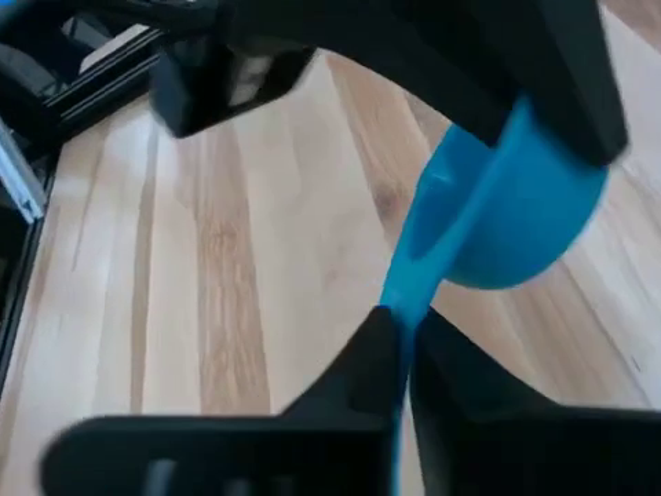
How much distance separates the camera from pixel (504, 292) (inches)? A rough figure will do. 8 inches, roughly.
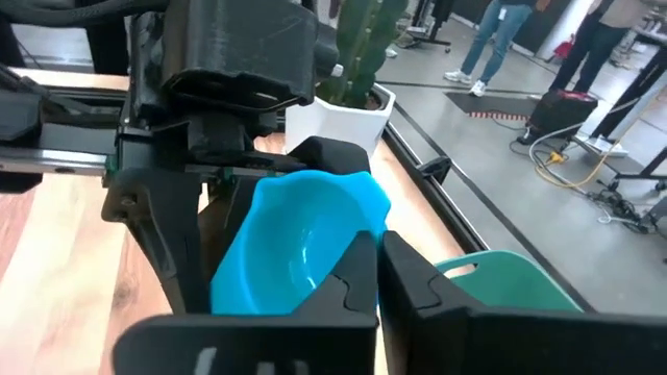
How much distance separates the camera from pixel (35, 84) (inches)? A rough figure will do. 18 inches, roughly.
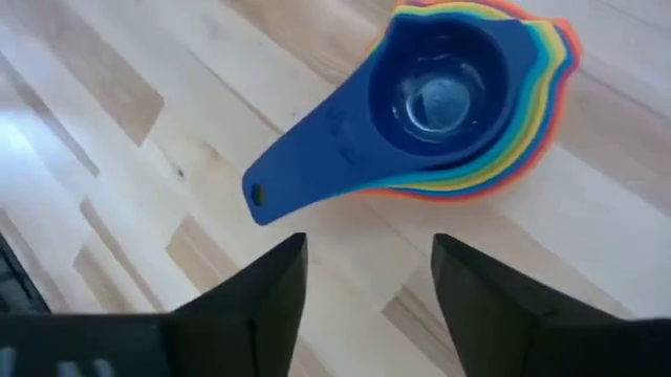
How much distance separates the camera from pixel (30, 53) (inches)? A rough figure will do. 13 inches, roughly.
